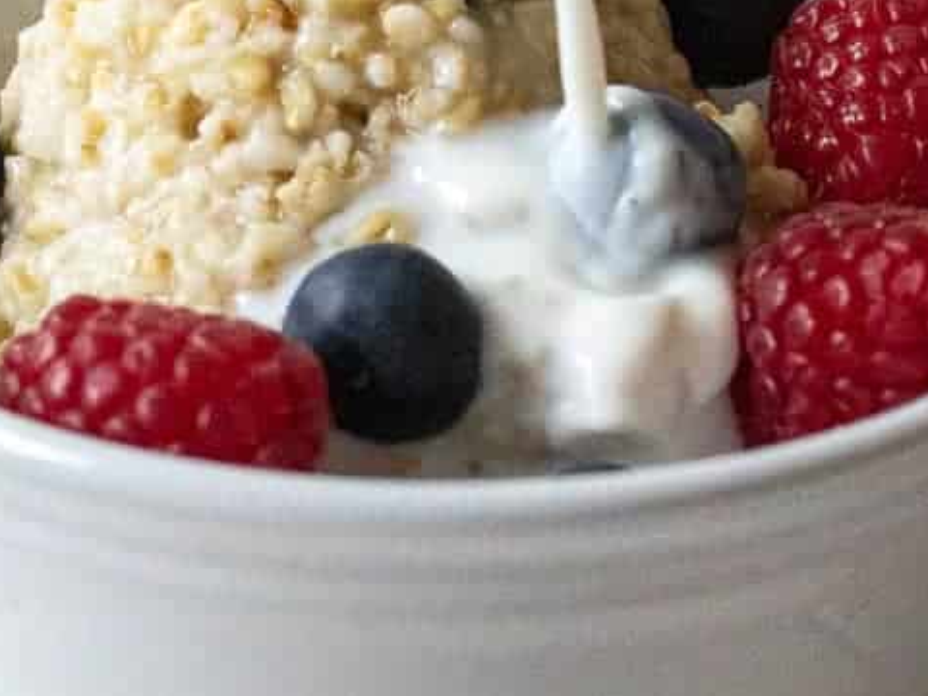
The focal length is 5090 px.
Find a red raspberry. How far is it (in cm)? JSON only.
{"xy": [169, 381], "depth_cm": 41.3}
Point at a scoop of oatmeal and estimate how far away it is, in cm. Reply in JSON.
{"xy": [252, 72], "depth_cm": 45.1}
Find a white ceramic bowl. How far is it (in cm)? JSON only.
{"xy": [410, 600], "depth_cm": 40.4}
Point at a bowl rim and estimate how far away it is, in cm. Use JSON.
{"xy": [381, 497], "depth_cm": 40.0}
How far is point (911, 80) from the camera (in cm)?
45.0
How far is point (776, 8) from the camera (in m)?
0.476
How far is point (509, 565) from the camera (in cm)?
40.1
